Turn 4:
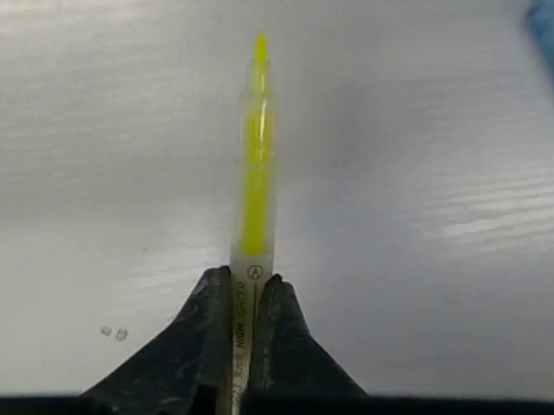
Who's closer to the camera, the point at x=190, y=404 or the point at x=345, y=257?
point at x=190, y=404
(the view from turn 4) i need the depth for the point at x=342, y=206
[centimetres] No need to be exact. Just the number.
20
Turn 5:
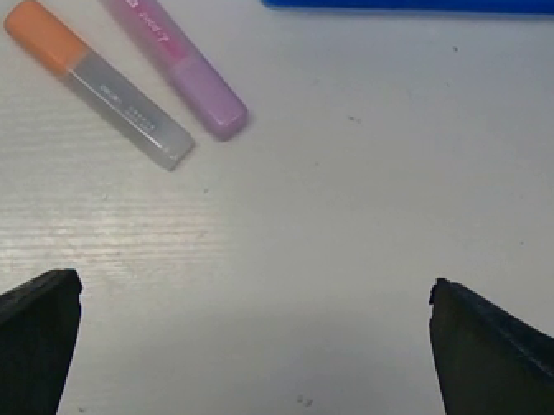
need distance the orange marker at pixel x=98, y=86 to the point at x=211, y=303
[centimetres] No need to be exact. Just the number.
13
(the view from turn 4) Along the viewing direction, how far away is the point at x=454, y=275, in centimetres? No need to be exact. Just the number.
21
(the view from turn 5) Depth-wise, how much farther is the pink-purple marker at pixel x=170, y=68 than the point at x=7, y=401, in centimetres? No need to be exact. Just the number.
24
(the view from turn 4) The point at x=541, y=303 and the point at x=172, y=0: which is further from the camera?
point at x=541, y=303
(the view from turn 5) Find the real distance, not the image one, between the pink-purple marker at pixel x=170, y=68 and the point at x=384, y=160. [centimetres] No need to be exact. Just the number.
13
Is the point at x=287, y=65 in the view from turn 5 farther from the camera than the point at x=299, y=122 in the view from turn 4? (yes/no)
yes
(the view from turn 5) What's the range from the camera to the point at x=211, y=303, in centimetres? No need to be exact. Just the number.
35
